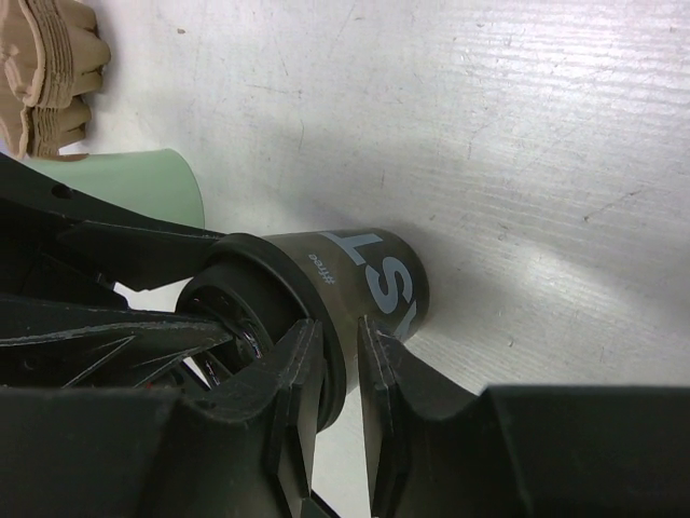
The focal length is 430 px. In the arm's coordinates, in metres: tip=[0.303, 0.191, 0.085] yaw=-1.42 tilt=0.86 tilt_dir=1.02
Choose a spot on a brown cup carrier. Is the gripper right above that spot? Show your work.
Brown cup carrier: at (54, 56)
Where the gripper would land: (453, 250)
Gap right in the image ≈ -0.388 m
Gap up in the image ≈ 0.108 m
Image right, in the arm's axes = (cos(yaw), sin(yaw)) = (cos(-1.42), sin(-1.42)) = (0.150, -0.989)
Image up, in the arm's axes = (-sin(yaw), cos(yaw)) = (0.989, 0.150)
Move = gap right · image right + gap up · image up = -0.388 · (0.150, -0.989) + 0.108 · (0.989, 0.150) = (0.049, 0.400) m
New position = tip + move = (0.303, 0.191) + (0.049, 0.400) = (0.352, 0.591) m
Length of the move = √(0.049² + 0.400²) = 0.403 m
Lined up (within 0.02 m)? 0.403 ≥ 0.02, so no
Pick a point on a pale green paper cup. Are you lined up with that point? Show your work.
Pale green paper cup: at (154, 183)
Where the gripper would land: (453, 250)
Gap right in the image ≈ -0.257 m
Gap up in the image ≈ 0.005 m
Image right, in the arm's axes = (cos(yaw), sin(yaw)) = (cos(-1.42), sin(-1.42)) = (0.150, -0.989)
Image up, in the arm's axes = (-sin(yaw), cos(yaw)) = (0.989, 0.150)
Move = gap right · image right + gap up · image up = -0.257 · (0.150, -0.989) + 0.005 · (0.989, 0.150) = (-0.034, 0.255) m
New position = tip + move = (0.303, 0.191) + (-0.034, 0.255) = (0.269, 0.446) m
Length of the move = √((-0.034)² + 0.255²) = 0.257 m
Lined up (within 0.02 m)? 0.257 ≥ 0.02, so no
